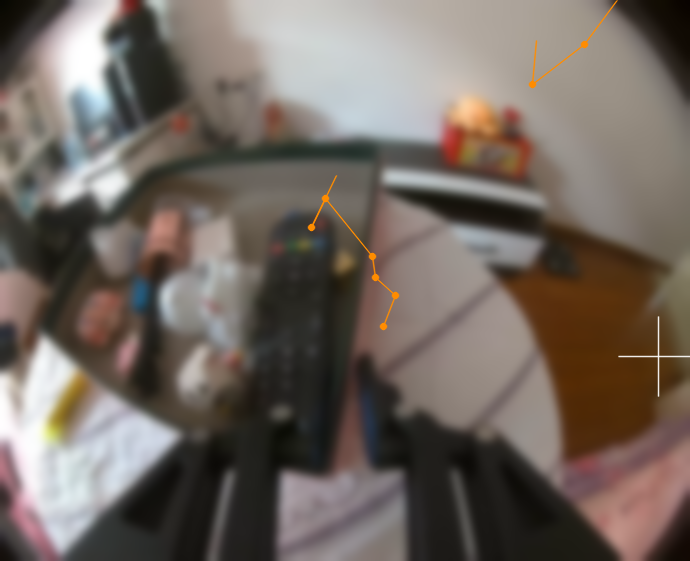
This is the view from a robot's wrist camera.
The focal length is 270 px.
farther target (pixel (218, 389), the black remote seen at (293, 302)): the black remote seen at (293, 302)
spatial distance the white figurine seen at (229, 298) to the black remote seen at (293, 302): 0.036 meters
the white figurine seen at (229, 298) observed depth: 0.129 meters
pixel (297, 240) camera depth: 0.165 meters
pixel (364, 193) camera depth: 0.235 meters
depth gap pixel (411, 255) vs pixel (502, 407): 0.067 meters
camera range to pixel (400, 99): 0.834 meters
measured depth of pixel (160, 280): 0.177 meters
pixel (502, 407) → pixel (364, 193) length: 0.208 meters
